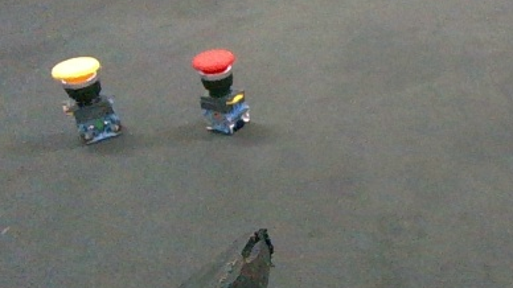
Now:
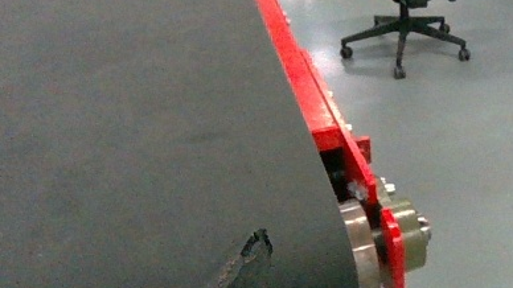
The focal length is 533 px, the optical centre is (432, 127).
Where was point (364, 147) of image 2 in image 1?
out of view
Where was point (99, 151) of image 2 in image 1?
[421, 203]
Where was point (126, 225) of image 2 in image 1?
out of view
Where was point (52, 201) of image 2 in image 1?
[378, 265]
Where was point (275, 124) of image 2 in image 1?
out of view
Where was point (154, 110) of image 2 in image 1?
[471, 156]
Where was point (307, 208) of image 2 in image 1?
out of view
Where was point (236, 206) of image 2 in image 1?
out of view
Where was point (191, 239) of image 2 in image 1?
out of view
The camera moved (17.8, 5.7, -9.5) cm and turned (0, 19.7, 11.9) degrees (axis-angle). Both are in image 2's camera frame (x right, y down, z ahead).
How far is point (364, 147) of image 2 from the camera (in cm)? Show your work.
In image 1: out of view, so can't triangulate
Depth by eye: about 58.5 cm
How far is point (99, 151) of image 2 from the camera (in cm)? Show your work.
In image 1: (421, 203)
Lens distortion: small
Corrected for the turn = (421, 203) rotated by (0, -19.7, -11.9) degrees = (248, 228)
Disparity in x = 248 - 99 = 149 px
Pixels from centre = 248 - 432 = -184 px
Depth = (focal length * move right - pixels from centre * move ahead) / disparity = (533 * 17.8 - (-184) * (-9.5)) / 149 = (9487.4 - 1748) / 149 = 7739.4 / 149 = 51.9 cm
